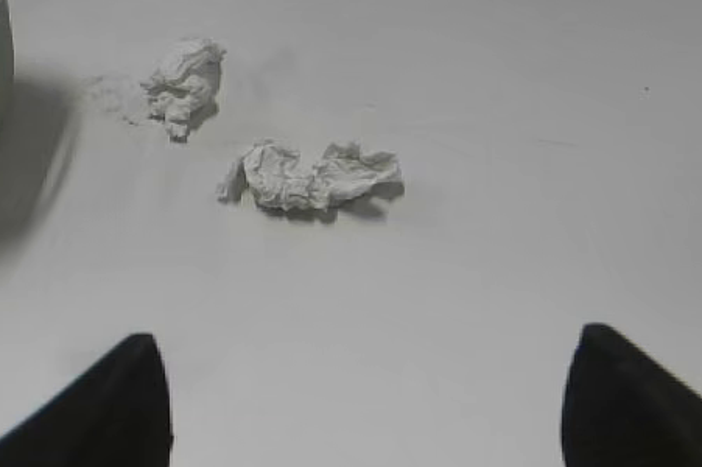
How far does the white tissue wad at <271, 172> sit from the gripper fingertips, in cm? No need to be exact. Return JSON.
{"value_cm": 30}
